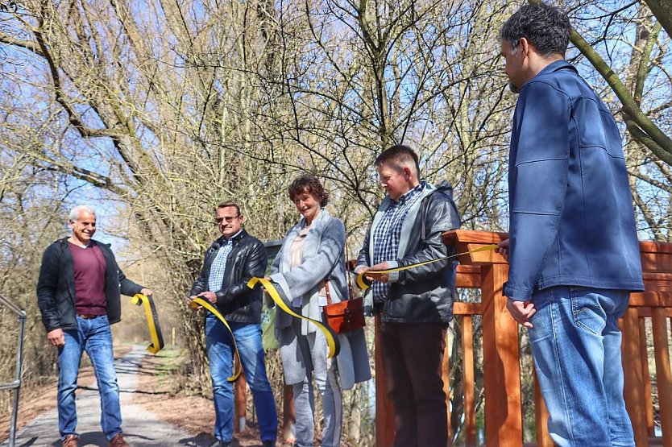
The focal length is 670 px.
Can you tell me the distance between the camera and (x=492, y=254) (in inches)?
119

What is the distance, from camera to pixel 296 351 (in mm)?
4309

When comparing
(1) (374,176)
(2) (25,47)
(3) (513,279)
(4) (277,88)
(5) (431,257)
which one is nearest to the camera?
(3) (513,279)

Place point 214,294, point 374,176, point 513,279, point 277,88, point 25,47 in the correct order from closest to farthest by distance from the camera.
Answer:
point 513,279 → point 214,294 → point 277,88 → point 374,176 → point 25,47

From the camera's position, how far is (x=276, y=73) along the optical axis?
6609 mm

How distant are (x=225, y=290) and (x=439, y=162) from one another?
13.2 ft

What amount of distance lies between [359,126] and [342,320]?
3.03 meters

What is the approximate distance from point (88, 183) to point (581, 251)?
35.2ft

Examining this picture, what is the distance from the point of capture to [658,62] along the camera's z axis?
8.12m

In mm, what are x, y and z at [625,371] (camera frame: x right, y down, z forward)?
(1394, 713, 3207)

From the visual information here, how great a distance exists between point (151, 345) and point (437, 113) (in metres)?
4.00

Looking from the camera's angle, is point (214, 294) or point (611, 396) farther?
point (214, 294)

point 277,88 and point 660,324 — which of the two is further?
point 277,88

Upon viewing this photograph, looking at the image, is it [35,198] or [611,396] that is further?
[35,198]

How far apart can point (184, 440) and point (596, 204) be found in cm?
479

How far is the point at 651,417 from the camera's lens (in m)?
4.42

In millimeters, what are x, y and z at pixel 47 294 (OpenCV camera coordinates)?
(-2161, 531, 4988)

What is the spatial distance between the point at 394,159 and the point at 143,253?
7247 mm

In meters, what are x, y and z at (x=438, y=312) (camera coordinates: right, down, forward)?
(0.51, 0.44, 3.31)

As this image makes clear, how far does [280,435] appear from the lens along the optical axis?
21.0 ft

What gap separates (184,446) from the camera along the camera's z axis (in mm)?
5566

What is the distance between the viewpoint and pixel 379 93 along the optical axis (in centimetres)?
600

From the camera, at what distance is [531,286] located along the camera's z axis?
200 cm
